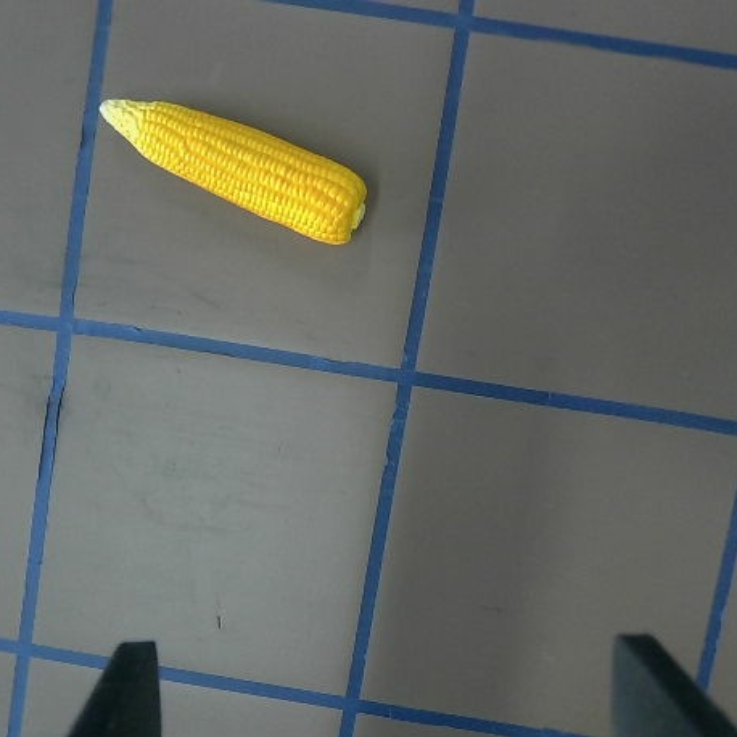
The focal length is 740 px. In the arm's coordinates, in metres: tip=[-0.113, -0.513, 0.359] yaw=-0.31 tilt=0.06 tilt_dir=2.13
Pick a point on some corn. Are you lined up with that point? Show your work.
Corn: pixel (279, 181)
Where the gripper would land: (363, 437)
Offset right in the image ≈ -0.051 m
Offset up in the image ≈ 0.165 m
Image right, in the arm's axes = (cos(yaw), sin(yaw)) = (cos(-0.31), sin(-0.31)) = (0.952, -0.305)
Image up, in the arm's axes = (-sin(yaw), cos(yaw)) = (0.305, 0.952)
Move = offset right * image right + offset up * image up = -0.051 * (0.952, -0.305) + 0.165 * (0.305, 0.952) = (0.002, 0.173) m
New position = tip + move = (-0.113, -0.513) + (0.002, 0.173) = (-0.111, -0.340) m
Length of the move = sqrt(0.002^2 + 0.173^2) = 0.173 m
Lined up (within 0.02 m)? 0.173 >= 0.02, so no
